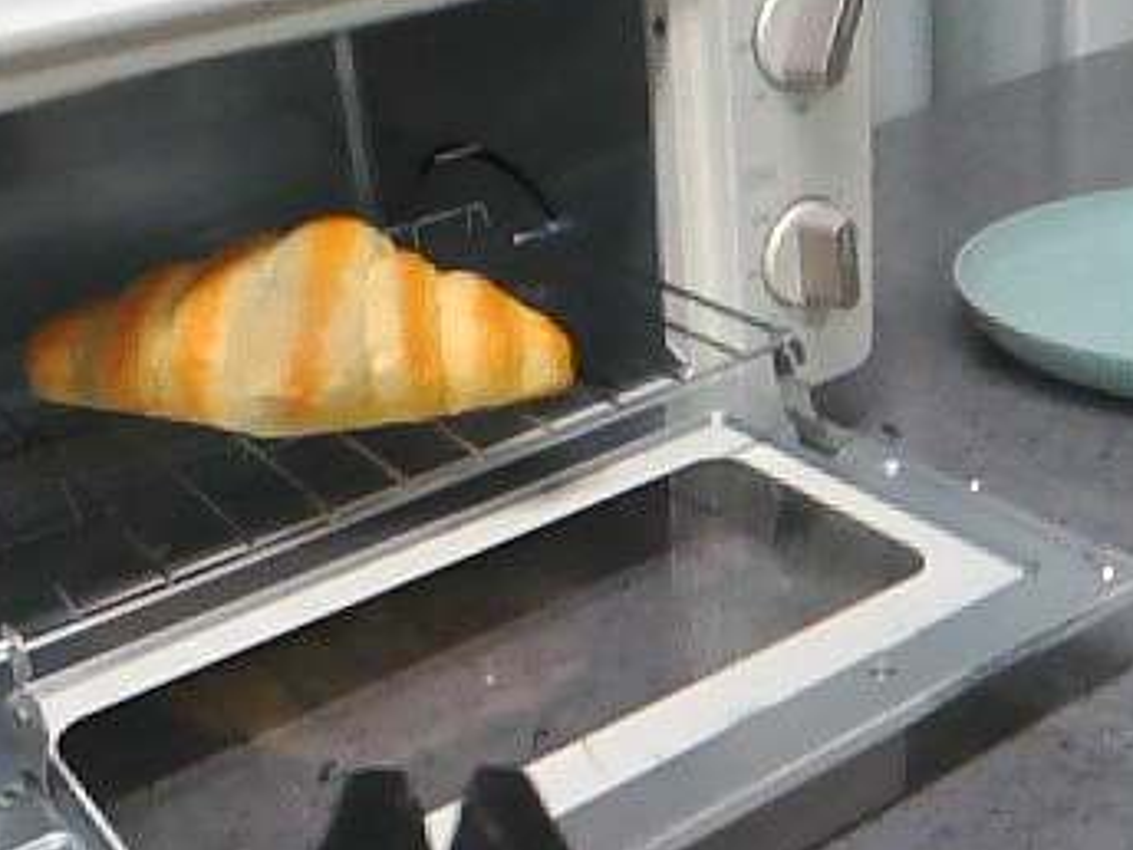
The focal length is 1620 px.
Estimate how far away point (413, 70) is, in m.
0.607
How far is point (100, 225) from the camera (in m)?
0.587
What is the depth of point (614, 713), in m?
0.438
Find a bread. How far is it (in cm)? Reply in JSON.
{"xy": [314, 327], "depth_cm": 42.4}
